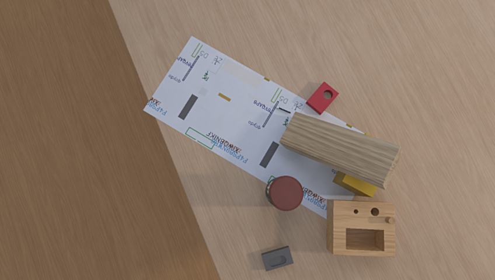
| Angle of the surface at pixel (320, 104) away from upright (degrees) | 90 |
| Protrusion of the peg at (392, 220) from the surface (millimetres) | 18 |
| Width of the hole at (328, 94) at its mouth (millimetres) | 22 |
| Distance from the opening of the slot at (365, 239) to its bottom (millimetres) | 49 |
